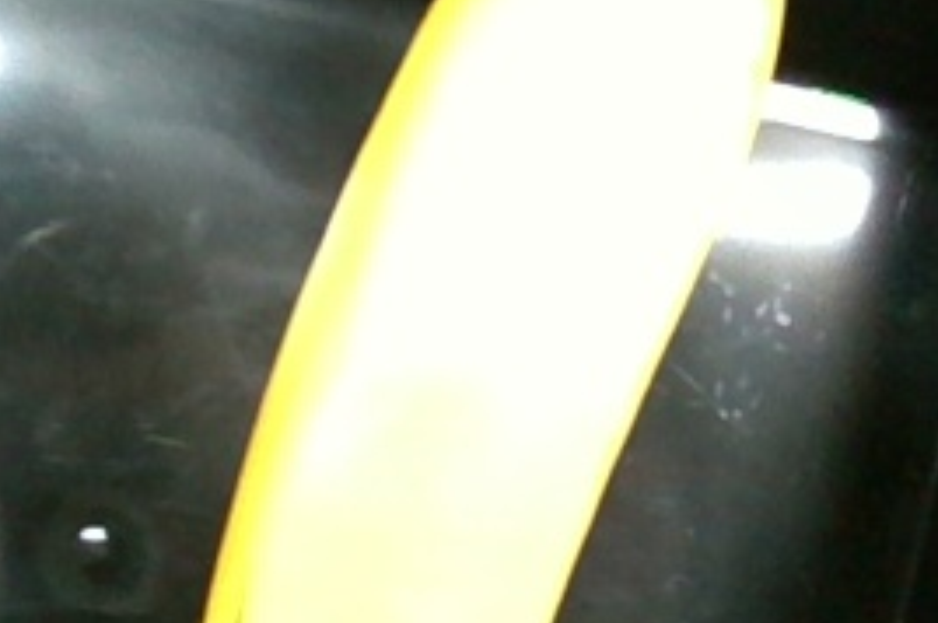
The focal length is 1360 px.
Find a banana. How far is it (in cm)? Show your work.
Position in the image: (565, 127)
Endpoints: (254, 440), (587, 533)
Span in pixels = sqrt((587 - 254)**2 + (533 - 440)**2) = 346 px
Physical span ~ 3.5 cm
Distance from the camera = focal length * physical span / span in pixels = 1360 * 3.5 / 346 = 13.8 cm
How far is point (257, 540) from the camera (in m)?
0.134
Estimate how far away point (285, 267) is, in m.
0.245
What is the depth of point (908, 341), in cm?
24.8
